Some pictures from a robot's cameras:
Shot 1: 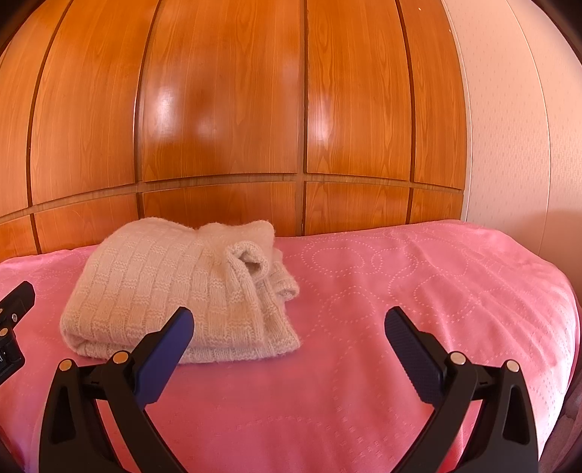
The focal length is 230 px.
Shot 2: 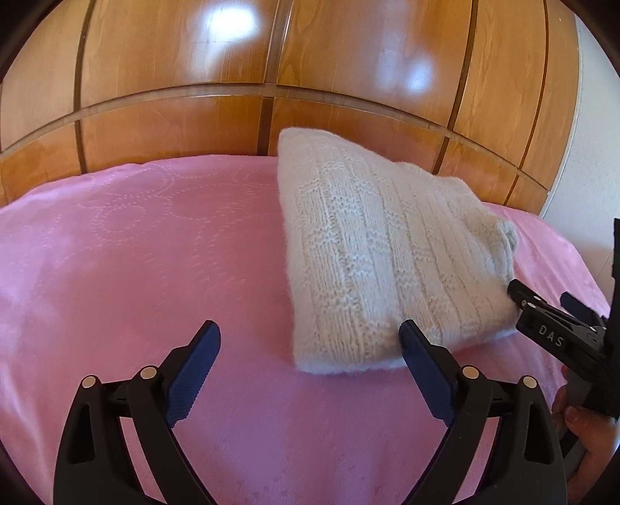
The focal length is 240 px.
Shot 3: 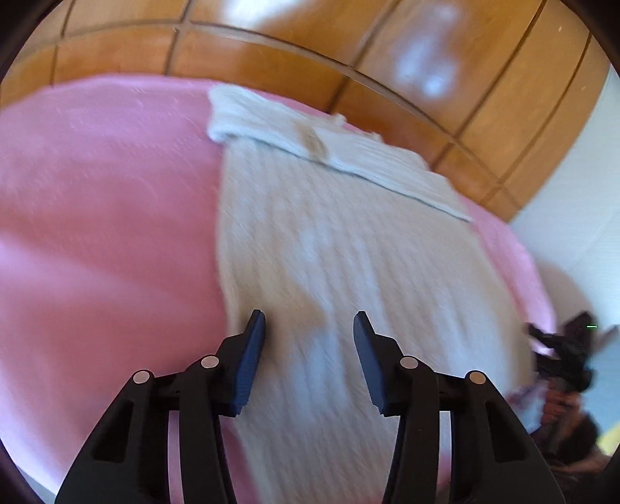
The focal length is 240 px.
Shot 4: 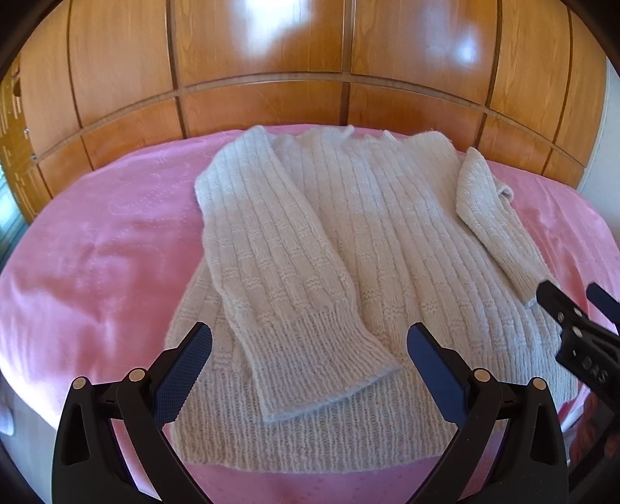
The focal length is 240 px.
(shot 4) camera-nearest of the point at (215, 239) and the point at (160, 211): The point at (215, 239)
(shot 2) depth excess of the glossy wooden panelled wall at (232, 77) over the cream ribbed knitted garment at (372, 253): 0.156 metres
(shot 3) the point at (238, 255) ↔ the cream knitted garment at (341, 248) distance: 0.084 metres
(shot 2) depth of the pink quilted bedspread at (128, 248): 0.173 metres
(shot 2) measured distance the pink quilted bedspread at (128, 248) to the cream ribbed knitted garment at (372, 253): 0.209 metres
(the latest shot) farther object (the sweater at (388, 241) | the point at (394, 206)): The point at (394, 206)
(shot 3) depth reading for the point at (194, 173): 0.187 metres
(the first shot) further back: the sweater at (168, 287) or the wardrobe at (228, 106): The wardrobe
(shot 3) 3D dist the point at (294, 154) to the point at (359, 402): 0.252 metres
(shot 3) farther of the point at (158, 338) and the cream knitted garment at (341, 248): The cream knitted garment at (341, 248)
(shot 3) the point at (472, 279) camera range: 0.272 metres
